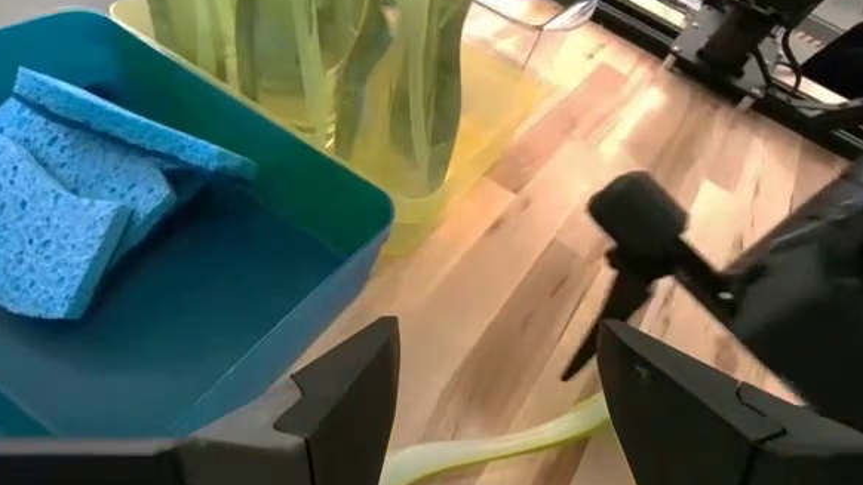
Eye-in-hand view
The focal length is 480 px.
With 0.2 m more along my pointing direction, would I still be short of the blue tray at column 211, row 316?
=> No.
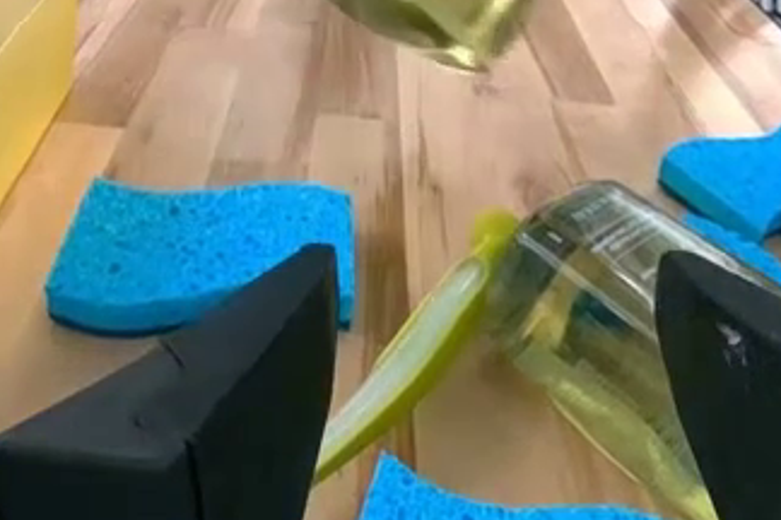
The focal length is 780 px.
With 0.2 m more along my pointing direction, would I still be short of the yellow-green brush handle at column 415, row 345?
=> No.
